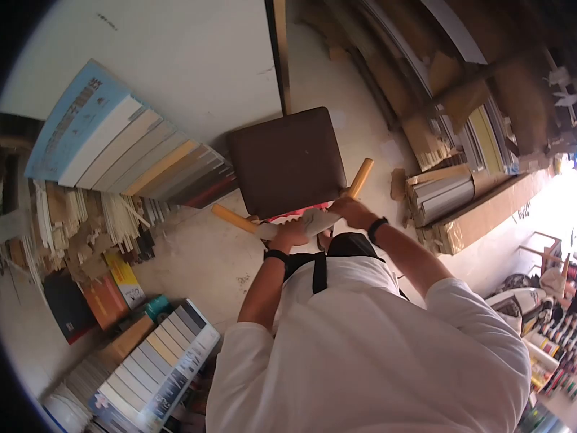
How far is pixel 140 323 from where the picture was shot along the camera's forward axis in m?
1.045

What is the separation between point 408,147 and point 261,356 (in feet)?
4.654

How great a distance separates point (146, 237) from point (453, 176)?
2.156 meters

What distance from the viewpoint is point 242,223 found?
691 millimetres

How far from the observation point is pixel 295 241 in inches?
24.21

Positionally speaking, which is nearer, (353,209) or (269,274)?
(269,274)

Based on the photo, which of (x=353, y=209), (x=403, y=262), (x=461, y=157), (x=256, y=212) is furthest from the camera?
(x=461, y=157)

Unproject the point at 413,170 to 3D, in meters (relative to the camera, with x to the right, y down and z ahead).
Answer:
(0.807, -0.304, 1.254)

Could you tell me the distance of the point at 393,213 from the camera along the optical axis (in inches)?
53.35

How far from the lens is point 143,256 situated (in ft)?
4.627

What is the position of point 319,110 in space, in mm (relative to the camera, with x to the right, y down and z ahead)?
(128, -467, 895)

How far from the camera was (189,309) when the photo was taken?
140.4cm

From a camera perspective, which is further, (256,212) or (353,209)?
(256,212)

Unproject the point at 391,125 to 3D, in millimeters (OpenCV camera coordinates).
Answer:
(651, -598, 1230)

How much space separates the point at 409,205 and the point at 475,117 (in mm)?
738

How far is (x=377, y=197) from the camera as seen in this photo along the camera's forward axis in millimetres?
1314

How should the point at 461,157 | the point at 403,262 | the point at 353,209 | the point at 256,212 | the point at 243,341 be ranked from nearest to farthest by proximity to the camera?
the point at 243,341 < the point at 403,262 < the point at 353,209 < the point at 256,212 < the point at 461,157

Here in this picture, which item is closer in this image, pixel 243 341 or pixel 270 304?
pixel 243 341

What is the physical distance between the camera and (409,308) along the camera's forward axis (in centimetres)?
28.8

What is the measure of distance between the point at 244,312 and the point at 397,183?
126.3 cm

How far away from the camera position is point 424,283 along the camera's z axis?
1.180 ft

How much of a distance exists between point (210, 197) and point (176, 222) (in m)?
0.393

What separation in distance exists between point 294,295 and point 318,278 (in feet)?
0.239
